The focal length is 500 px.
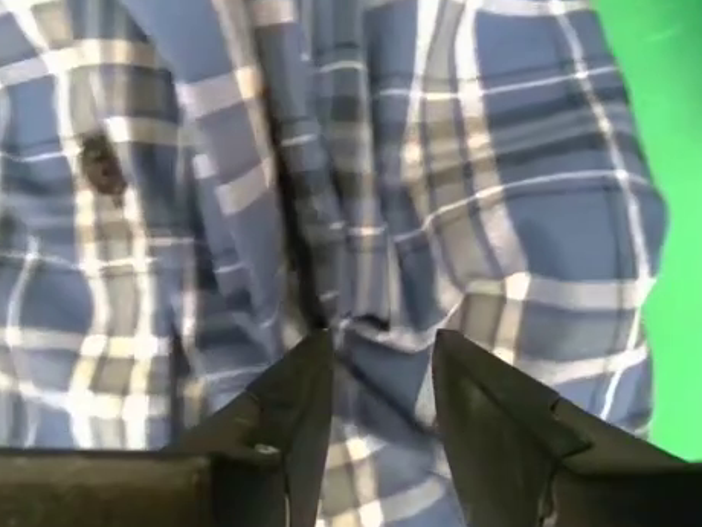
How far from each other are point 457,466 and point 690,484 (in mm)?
54

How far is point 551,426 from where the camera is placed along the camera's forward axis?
65 mm

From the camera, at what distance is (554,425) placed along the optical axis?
2.56 inches

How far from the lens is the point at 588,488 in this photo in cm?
5.1

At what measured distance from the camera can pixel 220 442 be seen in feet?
0.191

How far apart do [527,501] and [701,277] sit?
12.7 cm

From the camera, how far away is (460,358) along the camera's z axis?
0.089m

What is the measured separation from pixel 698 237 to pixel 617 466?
0.135m

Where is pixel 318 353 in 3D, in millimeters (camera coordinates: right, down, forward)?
(-6, 16, 90)

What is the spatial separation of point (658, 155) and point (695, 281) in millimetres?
40

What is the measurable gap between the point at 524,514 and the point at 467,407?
0.066ft

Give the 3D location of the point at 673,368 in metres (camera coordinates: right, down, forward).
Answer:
(0.100, 0.033, 0.159)

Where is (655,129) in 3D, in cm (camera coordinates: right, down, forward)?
(9.2, -4.1, 15.4)

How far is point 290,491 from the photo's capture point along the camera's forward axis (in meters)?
0.062

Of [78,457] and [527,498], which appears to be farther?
[527,498]

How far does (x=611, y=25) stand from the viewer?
0.503 feet

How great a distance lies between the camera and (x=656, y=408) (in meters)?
0.160

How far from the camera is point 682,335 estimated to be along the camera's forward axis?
0.518ft

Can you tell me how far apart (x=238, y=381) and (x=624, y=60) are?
147 mm
